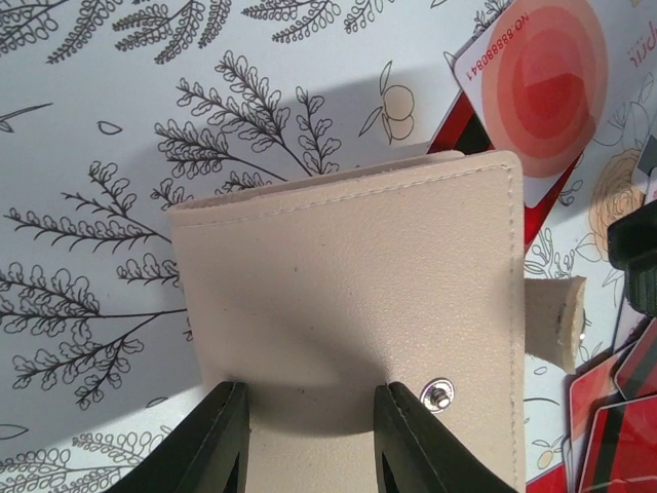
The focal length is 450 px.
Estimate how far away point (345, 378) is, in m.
0.093
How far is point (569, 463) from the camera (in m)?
0.179
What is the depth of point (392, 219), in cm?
8.7
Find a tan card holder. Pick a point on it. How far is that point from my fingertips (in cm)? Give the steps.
Where the fingertips would meet: pixel (313, 405), depth ≈ 9.5 cm
Tan card holder: pixel (352, 269), depth ≈ 8.7 cm
Ahead = object depth - fingertip depth = 8.7 - 9.5 = -0.8 cm
Right of the fingertips ≈ 0.8 cm
Down from the fingertips ≈ -3.0 cm
Straight-line distance = sqrt(ahead^2 + right^2 + down^2) = sqrt((-0.8)^2 + 0.8^2 + (-3.0)^2) = 3.2 cm
